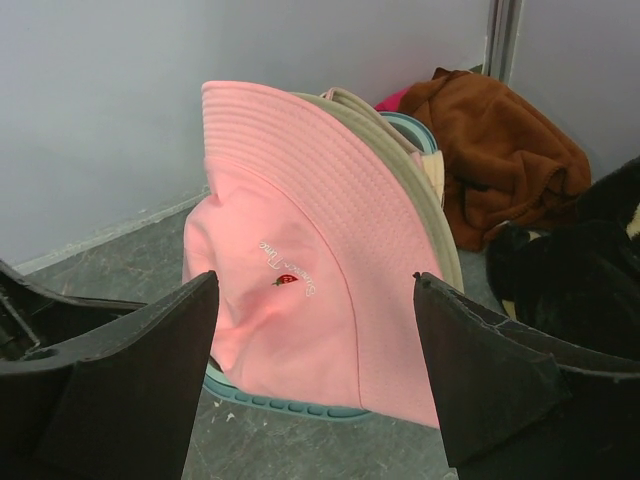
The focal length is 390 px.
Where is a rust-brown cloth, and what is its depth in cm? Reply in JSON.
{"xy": [514, 169], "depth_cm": 46.3}
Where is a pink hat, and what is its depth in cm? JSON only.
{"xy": [312, 237], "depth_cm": 26.2}
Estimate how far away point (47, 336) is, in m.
0.22
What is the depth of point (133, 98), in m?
0.50
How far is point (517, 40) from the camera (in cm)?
56.6
